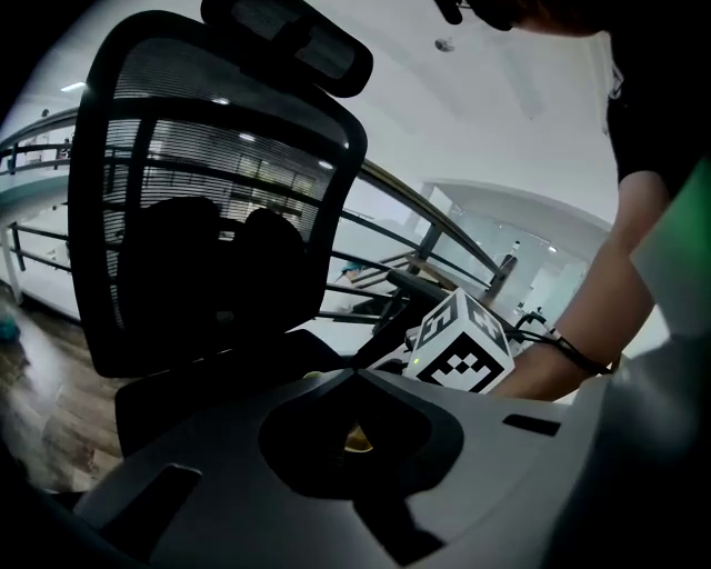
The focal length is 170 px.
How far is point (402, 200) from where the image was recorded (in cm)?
72.6

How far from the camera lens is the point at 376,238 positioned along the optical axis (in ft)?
2.77

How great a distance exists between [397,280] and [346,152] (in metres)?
0.32

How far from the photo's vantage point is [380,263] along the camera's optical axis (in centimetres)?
90.0

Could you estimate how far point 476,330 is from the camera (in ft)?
0.34

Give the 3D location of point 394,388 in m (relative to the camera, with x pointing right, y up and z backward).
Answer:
(0.021, -0.050, -0.075)

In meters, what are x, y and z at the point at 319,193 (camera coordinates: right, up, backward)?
(-0.077, 0.211, -0.343)

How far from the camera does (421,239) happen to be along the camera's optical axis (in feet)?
3.29

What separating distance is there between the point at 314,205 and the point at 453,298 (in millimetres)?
335

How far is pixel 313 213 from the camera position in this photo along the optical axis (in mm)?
355

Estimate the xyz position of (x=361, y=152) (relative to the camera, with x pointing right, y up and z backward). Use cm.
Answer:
(1.9, 32.5, -33.9)

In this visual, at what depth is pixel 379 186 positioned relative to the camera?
0.65 metres

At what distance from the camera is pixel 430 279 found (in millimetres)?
856

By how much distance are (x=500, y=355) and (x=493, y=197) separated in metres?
3.12

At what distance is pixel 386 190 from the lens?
2.208 ft
